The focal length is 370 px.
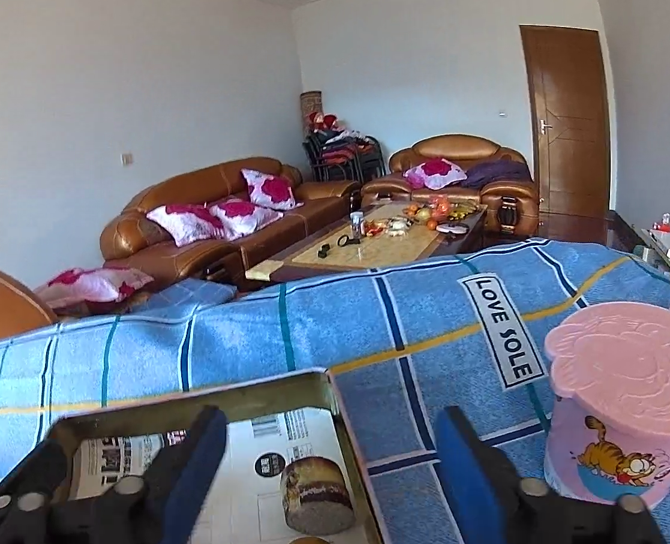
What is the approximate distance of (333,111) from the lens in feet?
13.622

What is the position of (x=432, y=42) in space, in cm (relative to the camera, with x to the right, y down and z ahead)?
(106.3, -256.1, 341.0)

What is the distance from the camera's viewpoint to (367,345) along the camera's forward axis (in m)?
0.253

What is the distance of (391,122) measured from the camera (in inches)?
154.33

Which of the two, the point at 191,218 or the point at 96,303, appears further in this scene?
the point at 191,218

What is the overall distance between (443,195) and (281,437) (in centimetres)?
286.6

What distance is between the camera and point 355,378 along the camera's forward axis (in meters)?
0.241

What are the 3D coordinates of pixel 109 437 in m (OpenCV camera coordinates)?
(-0.160, 0.112, 0.205)

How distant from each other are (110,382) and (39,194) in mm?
2350

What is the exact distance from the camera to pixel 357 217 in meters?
1.706

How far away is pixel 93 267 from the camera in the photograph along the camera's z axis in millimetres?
2149

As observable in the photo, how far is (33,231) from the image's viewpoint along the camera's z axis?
174.2 centimetres

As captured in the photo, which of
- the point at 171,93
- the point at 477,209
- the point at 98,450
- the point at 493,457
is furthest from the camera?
the point at 171,93

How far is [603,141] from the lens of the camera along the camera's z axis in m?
3.030

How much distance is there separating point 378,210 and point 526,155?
7.935 ft

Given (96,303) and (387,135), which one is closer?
(96,303)

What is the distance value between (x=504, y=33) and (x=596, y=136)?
1459mm

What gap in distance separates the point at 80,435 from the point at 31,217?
2.348 m

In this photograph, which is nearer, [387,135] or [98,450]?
[98,450]

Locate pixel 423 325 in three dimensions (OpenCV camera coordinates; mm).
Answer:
(63, 37, 256)

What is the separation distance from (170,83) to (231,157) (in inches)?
37.08

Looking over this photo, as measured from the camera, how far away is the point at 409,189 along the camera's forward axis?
10.329 ft

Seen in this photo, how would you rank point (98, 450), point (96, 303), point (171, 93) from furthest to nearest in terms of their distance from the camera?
point (171, 93) > point (96, 303) > point (98, 450)
